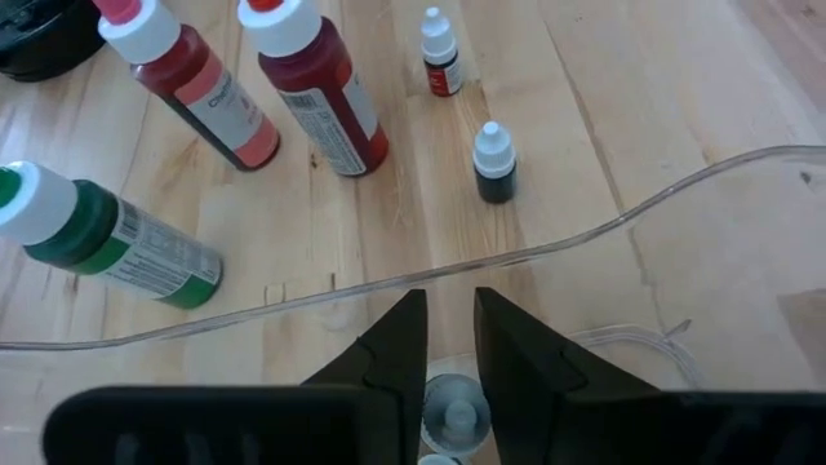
What's the distance from the claw tips to the small white-capped bottle at x=440, y=51?
around 6.0 inches
Vertically, in the gripper's view, how far is the small dark bottle at x=494, y=154 from the jaws' center line?
1.1 inches up
is the small dark bottle at x=494, y=154 more right than the gripper fingers
yep
Where along the depth axis is the small dark bottle at x=494, y=154, counting from the camera?
around 6.8 inches
